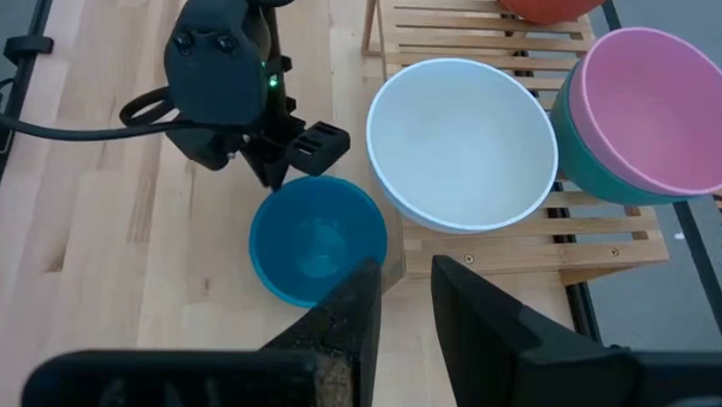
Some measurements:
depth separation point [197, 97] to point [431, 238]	3.2 inches
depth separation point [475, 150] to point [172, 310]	4.5 inches
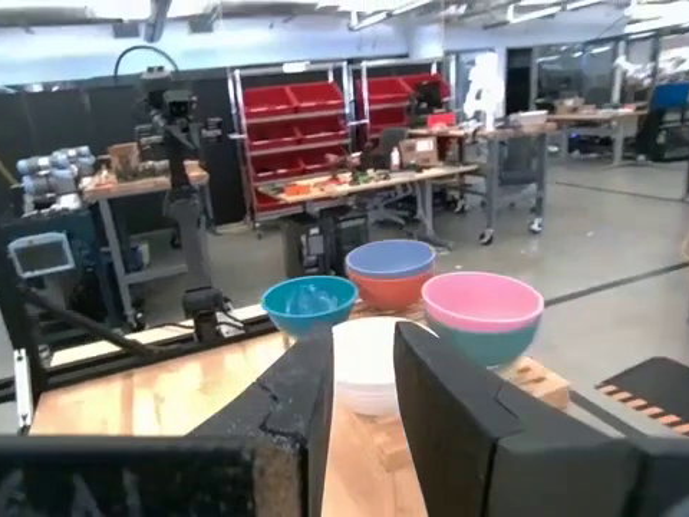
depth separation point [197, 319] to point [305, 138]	121.0 inches
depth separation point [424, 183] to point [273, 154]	28.1 inches
